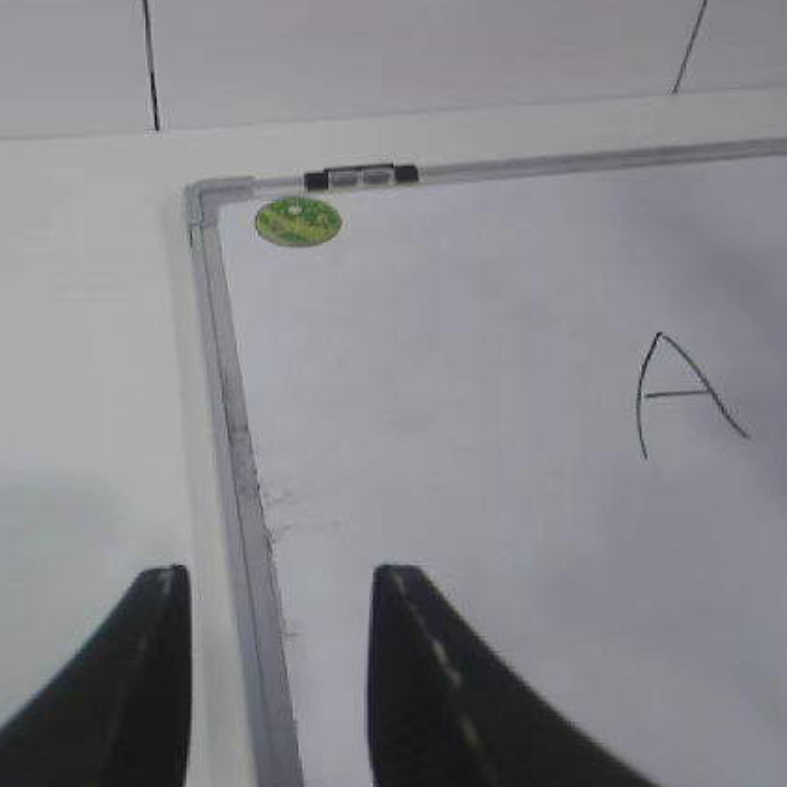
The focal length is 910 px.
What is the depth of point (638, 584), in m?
0.396
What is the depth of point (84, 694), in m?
0.085
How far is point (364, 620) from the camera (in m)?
0.385
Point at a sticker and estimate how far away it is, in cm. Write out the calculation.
Location: (297, 220)
Endpoints: (256, 220), (340, 220)
Size in pixels = 340 - 256 = 84 px
True size: about 5.3 cm
Depth = focal length * true size / size in pixels = 910 * 5.3 / 84 = 57.4 cm
